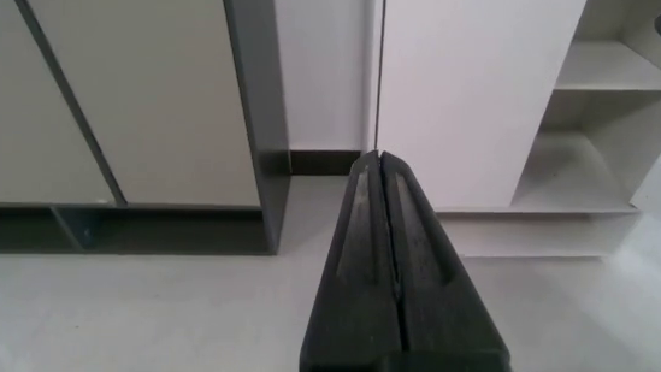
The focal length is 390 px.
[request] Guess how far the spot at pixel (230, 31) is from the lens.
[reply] approx. 0.551 m
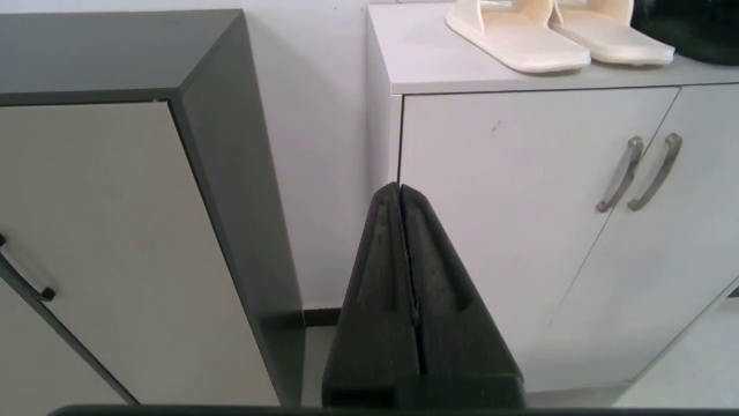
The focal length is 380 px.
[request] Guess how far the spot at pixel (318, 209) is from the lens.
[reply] approx. 0.837 m
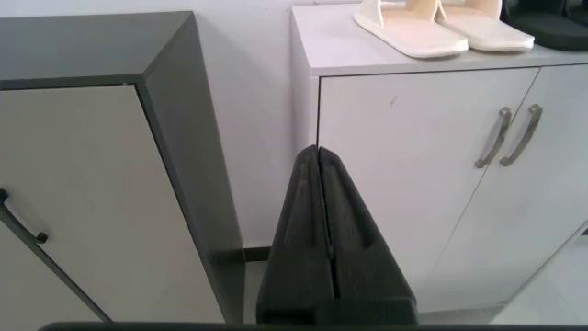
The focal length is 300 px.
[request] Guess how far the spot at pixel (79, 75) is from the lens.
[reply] approx. 0.322 m
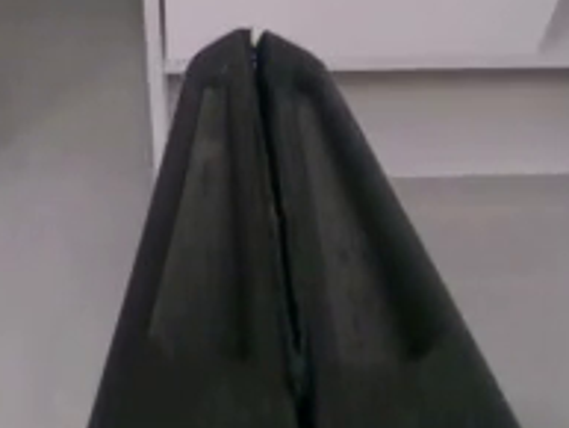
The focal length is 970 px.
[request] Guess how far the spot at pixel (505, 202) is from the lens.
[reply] approx. 0.864 m
